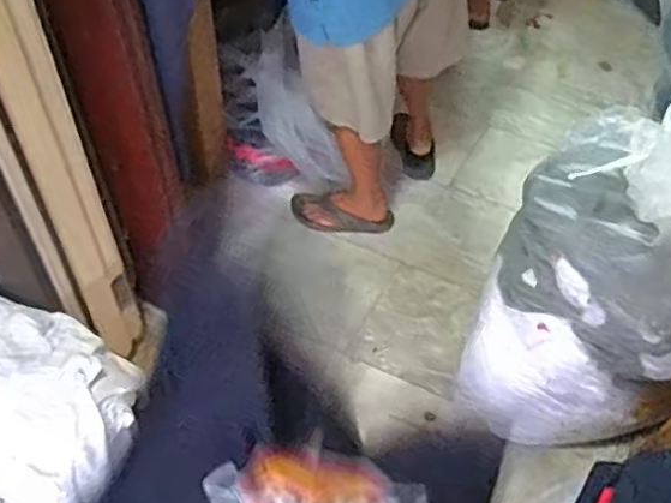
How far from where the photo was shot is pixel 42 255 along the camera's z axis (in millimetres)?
1253

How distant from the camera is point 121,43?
45.74 inches

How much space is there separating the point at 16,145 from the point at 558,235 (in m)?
0.862

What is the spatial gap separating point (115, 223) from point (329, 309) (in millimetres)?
553

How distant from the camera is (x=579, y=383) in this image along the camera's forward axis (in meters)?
1.251

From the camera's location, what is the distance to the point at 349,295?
1.694 m

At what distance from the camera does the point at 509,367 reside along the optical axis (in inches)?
50.73

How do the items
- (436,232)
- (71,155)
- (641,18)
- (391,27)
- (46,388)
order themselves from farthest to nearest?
(641,18) > (436,232) > (391,27) > (71,155) > (46,388)

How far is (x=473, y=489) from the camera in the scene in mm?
625

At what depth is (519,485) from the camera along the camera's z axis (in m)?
1.167

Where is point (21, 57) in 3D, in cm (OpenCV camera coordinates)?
(-43.2, -26.7, 107.5)

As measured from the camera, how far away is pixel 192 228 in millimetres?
1826

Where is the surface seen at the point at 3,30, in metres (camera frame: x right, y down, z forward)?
(-0.438, -0.291, 1.036)

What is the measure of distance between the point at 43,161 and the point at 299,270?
725 mm

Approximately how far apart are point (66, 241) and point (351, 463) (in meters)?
0.801

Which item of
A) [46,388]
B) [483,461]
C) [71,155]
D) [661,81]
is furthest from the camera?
[661,81]

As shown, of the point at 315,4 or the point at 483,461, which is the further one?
the point at 315,4

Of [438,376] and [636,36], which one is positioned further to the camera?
[636,36]

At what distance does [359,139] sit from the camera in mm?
1581

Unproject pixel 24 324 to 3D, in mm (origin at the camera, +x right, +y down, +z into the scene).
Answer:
(-486, 118, 1193)

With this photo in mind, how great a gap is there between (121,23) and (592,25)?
175.0 centimetres

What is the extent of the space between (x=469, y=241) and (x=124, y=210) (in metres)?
0.805
